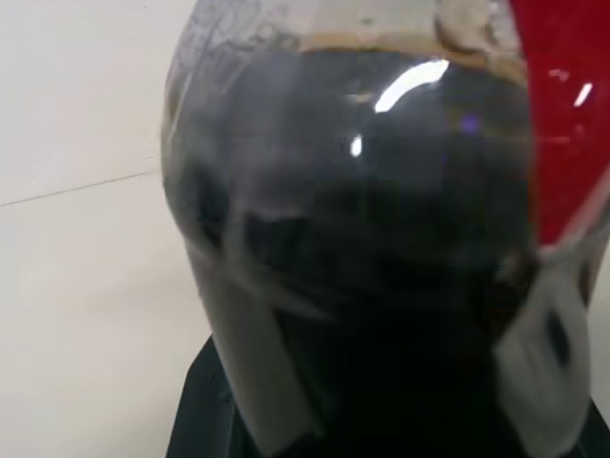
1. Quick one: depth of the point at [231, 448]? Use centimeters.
I'd estimate 6.0 centimeters.
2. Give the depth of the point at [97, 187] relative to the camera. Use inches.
About 9.7 inches.
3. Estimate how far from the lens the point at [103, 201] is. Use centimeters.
Roughly 23.7 centimeters.
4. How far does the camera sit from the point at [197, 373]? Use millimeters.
The depth is 74 millimeters.
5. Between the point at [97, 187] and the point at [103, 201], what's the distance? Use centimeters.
Around 1.3 centimeters, point to point.
